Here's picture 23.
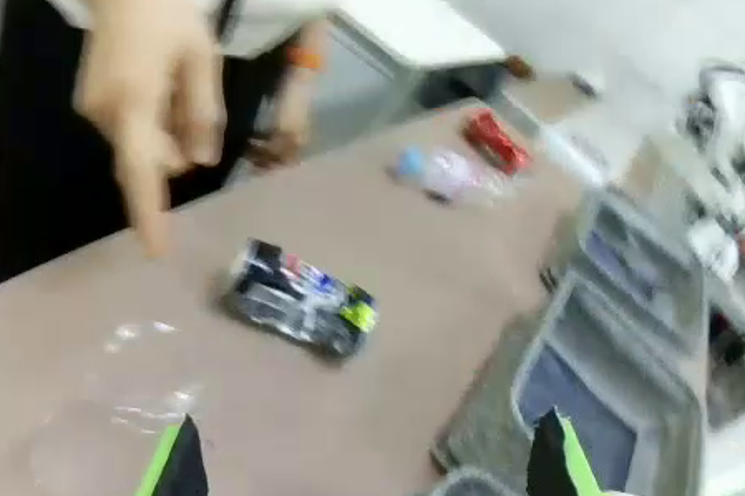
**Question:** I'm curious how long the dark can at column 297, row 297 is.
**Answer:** roughly 10.7 centimeters

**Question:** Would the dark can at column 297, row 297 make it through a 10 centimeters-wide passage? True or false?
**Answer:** true

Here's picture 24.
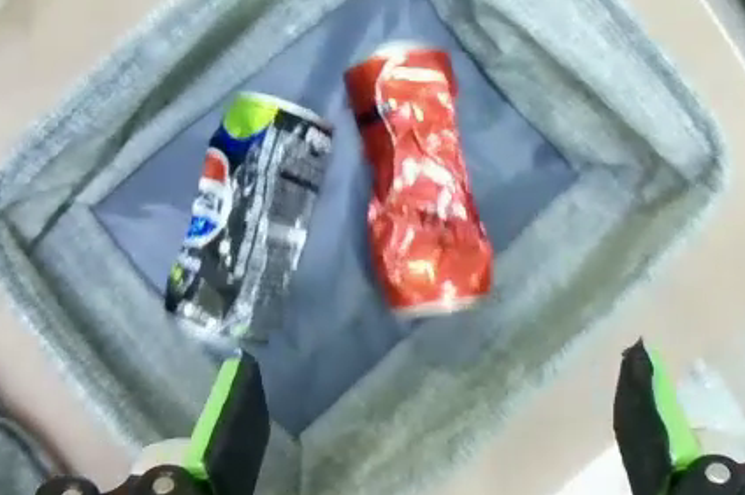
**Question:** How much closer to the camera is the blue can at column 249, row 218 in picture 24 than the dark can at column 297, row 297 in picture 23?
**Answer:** 17.0 centimeters

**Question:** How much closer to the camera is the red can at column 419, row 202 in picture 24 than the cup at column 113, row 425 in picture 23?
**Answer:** 5.1 centimeters

